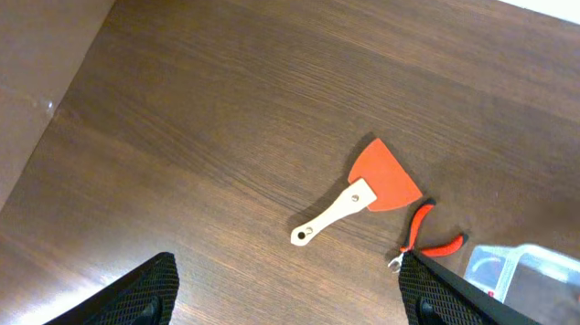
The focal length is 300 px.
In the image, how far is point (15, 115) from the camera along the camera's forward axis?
42.0 cm

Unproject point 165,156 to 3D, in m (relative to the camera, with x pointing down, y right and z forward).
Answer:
(-0.009, -0.189, 0.450)

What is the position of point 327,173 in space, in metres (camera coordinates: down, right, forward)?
(0.016, 0.053, 0.427)

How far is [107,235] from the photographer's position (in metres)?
0.44

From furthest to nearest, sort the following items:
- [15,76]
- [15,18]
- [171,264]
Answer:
[15,76], [15,18], [171,264]

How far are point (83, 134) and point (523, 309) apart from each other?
676mm

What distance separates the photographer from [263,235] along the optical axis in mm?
420

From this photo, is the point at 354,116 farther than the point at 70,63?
No

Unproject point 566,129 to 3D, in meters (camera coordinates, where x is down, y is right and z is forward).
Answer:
(-0.047, 0.390, 0.413)

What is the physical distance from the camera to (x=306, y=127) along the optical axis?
0.44m

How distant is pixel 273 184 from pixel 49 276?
13.97 inches

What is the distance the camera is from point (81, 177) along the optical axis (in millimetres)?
454

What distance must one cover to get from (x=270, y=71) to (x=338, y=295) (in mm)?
340

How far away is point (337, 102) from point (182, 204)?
274mm

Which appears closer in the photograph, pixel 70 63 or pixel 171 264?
pixel 171 264

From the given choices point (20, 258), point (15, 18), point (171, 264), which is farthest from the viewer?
point (20, 258)

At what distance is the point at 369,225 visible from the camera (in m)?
0.41

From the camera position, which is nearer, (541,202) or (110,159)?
(541,202)

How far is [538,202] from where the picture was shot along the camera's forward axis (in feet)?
1.31

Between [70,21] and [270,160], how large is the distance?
367 millimetres

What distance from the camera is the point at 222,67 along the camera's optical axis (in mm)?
467

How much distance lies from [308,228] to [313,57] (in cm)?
25.9

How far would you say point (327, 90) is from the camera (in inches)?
17.63
